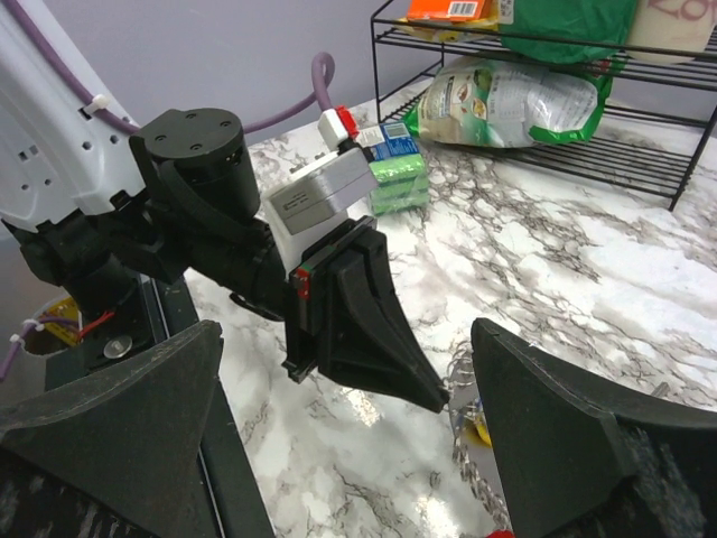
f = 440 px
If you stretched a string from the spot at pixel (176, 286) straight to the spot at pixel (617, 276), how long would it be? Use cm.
50.0 cm
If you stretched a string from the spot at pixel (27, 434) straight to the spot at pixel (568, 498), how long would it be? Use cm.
9.0 cm
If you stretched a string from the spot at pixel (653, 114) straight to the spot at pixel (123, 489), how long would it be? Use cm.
75.3 cm
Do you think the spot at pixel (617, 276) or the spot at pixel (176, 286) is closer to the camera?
the spot at pixel (617, 276)
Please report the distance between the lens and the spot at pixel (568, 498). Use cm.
7.9 cm
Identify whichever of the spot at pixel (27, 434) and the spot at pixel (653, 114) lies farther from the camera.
the spot at pixel (653, 114)
